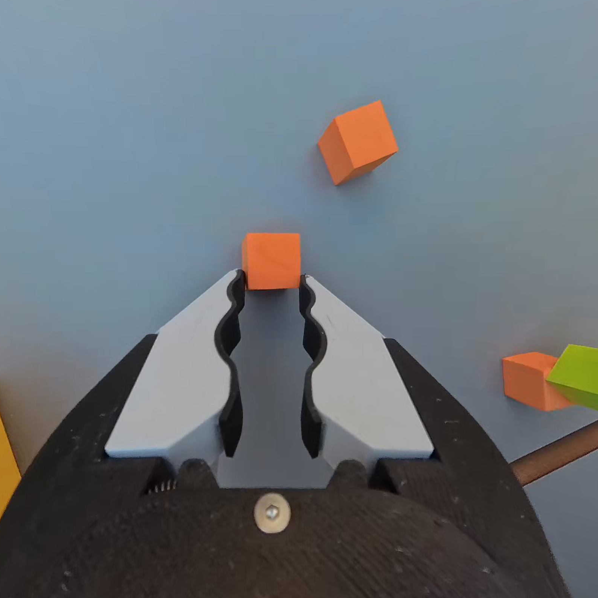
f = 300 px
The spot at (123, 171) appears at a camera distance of 14.4cm.
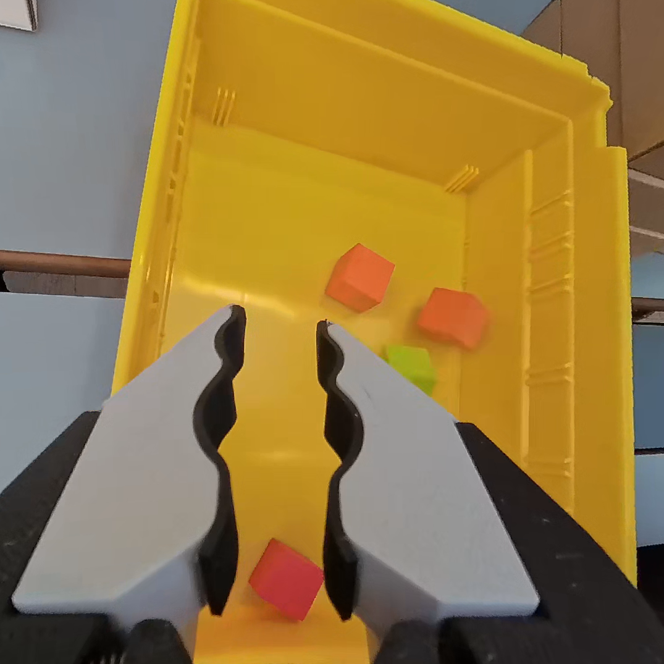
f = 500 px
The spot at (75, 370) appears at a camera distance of 23.4cm.
